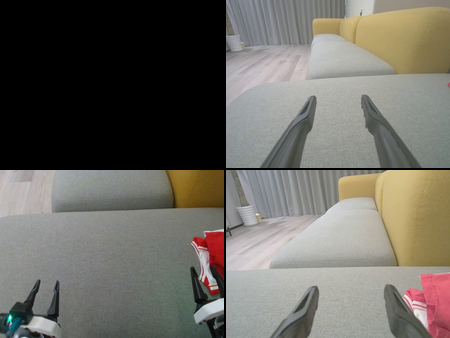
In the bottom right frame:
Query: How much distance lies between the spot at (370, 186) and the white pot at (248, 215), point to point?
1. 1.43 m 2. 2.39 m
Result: 2.
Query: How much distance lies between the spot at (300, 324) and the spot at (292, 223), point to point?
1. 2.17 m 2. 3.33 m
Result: 2.
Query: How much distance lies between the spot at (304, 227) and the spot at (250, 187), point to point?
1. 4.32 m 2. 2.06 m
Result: 2.
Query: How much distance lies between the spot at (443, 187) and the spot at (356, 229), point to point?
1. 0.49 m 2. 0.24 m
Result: 1.
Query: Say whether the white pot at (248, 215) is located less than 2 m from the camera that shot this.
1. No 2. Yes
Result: 1.
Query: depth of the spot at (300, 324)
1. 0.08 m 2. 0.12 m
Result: 1.
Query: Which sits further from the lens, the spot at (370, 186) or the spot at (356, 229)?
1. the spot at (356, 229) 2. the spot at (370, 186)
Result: 2.
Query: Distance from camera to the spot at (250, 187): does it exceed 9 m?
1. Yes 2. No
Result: 2.
